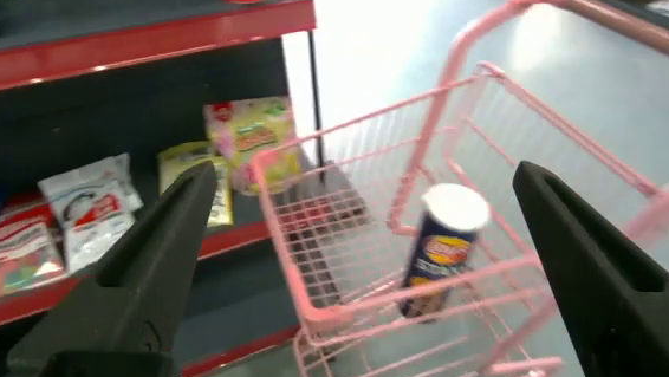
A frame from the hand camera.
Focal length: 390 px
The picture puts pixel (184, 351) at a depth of 1.008 m.
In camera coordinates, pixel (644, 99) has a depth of 1.964 m.
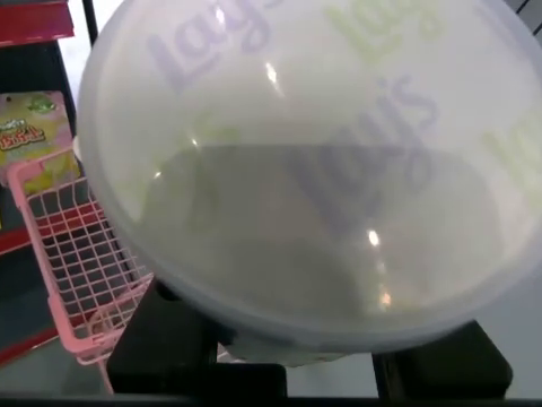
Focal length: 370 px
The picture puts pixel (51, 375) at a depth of 0.988 m.
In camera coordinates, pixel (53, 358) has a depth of 1.013 m.
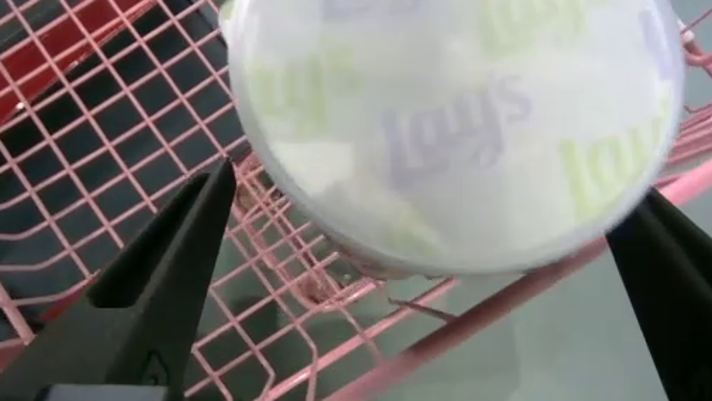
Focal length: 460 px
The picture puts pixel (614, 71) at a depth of 0.071 m.
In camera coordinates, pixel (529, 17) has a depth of 0.073 m.
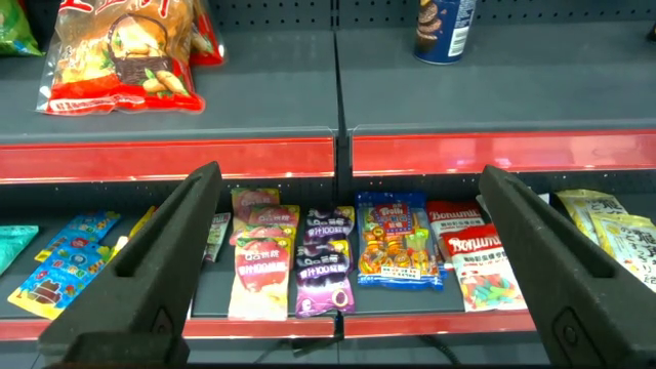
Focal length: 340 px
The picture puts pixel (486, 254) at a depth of 0.665 m.
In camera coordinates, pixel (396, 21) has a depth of 0.535 m.
